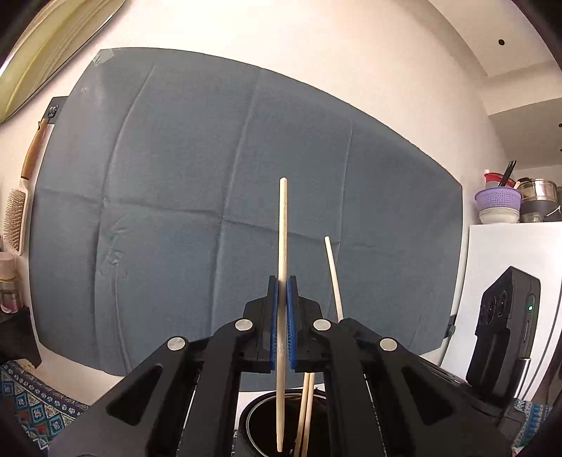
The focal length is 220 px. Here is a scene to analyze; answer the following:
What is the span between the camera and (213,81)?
30.4cm

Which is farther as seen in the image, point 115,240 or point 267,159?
point 267,159

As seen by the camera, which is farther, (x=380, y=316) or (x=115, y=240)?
(x=380, y=316)

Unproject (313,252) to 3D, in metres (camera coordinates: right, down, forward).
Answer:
(0.057, 0.039, 0.361)

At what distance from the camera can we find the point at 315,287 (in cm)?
36.1

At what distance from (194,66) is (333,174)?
0.336m

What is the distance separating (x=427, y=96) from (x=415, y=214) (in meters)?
0.499

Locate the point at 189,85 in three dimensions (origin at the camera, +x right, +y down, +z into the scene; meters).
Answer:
(-0.157, -0.250, 0.290)

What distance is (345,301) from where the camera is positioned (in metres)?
0.383

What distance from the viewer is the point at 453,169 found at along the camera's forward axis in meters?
0.573

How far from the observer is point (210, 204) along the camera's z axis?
30.4 cm

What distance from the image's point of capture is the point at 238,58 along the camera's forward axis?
318 mm

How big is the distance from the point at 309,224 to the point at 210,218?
160mm

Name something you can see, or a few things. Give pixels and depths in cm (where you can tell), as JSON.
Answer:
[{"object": "blue-grey cloth", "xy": [210, 211], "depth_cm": 30.3}, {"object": "white fridge", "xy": [509, 253]}, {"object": "upright wooden chopstick", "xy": [282, 218]}, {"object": "dark round holder", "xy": [247, 420]}, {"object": "hairbrush", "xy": [15, 218]}]

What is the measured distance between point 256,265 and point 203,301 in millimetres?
99

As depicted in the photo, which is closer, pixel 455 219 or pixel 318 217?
pixel 318 217

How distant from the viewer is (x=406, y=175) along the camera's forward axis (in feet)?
1.507

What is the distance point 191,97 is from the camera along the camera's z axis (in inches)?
11.49
